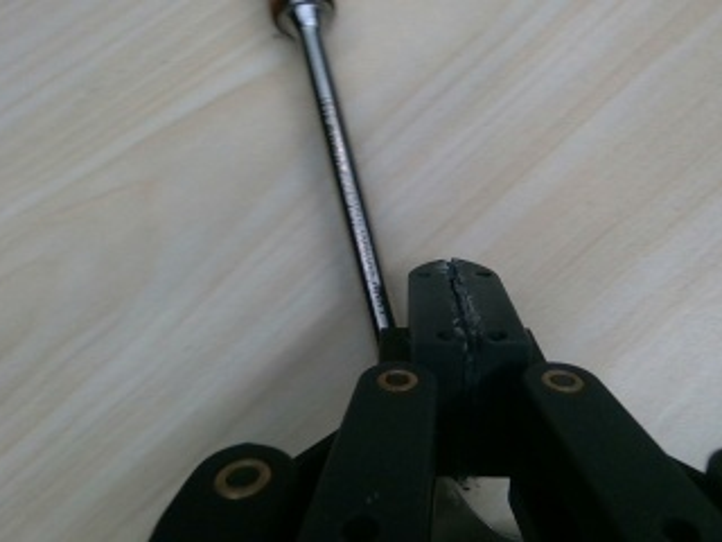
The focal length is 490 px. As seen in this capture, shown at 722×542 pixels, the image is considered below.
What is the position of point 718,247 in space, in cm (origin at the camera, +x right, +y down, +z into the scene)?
(9.3, -0.6, 11.9)

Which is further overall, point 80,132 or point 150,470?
point 80,132

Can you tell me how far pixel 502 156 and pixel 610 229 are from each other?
3.4 cm

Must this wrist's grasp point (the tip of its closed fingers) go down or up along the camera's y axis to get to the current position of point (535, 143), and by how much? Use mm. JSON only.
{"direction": "up", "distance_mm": 42}

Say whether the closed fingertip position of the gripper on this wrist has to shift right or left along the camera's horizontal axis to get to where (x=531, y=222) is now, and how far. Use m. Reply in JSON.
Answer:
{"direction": "right", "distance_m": 0.024}

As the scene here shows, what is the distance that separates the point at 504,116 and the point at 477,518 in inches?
3.92

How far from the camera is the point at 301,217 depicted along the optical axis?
129 millimetres

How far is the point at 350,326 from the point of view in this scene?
12.1 centimetres

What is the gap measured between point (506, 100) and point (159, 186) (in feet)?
0.316

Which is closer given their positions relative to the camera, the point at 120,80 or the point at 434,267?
the point at 434,267

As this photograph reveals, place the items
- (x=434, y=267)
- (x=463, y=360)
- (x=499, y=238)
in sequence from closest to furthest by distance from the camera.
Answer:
(x=463, y=360) → (x=434, y=267) → (x=499, y=238)

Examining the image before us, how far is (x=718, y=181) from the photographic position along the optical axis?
12.3cm

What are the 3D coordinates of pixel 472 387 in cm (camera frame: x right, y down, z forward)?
(1.8, 1.9, 7.7)

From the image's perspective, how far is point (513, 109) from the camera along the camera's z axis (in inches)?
5.18

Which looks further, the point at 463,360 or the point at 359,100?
the point at 359,100

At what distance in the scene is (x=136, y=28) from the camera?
0.145m

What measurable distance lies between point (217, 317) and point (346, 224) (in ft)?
0.128

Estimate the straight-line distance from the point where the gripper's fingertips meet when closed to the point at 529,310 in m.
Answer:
0.023

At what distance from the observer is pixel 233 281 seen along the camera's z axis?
12.6cm

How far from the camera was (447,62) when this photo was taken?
136 mm

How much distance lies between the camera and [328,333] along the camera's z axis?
12.1 cm

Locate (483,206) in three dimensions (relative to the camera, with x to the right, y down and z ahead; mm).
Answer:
(32, -17, 126)

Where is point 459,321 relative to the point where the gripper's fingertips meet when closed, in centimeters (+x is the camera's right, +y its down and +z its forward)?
(-0.4, 0.1, -3.0)

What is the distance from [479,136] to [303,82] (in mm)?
51

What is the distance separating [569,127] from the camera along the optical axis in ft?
0.424

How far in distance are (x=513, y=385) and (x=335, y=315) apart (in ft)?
0.185

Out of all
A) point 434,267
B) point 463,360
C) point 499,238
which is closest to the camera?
point 463,360
